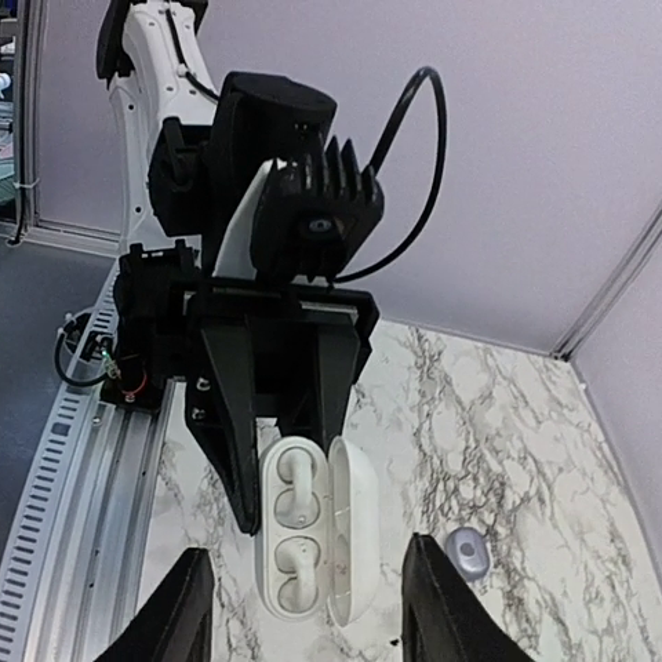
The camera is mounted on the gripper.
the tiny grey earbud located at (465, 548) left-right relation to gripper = right
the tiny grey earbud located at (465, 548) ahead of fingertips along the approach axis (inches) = 9.3
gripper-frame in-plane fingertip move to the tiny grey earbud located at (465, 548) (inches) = right 7.4, down 12.6
